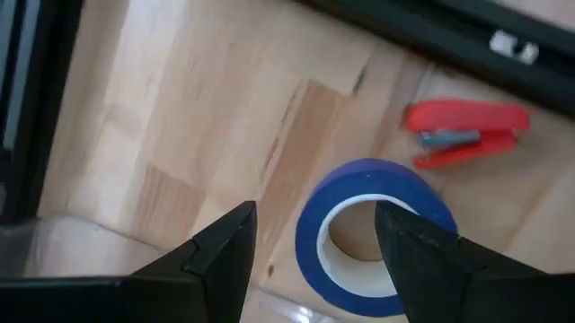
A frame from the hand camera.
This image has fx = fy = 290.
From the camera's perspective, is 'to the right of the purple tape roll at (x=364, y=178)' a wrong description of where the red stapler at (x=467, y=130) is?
no
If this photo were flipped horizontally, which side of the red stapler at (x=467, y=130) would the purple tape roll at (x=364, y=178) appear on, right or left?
right
